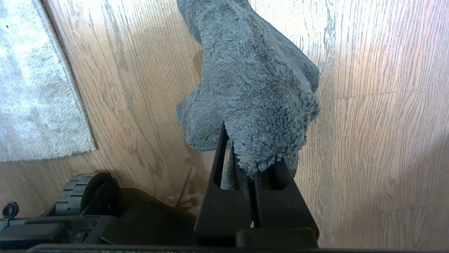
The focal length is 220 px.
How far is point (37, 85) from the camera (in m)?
0.44
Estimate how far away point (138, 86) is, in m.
0.46
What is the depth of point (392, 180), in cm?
54.1
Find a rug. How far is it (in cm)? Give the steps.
Position in the image: (31, 98)
Edge pixels: (48, 18), (48, 159)
Size in pixels = 159 - 18 = 141 px
Actual size ≈ 28.8 cm
Depth = focal length × actual size / size in pixels = 220 × 28.8 / 141 = 44.9 cm
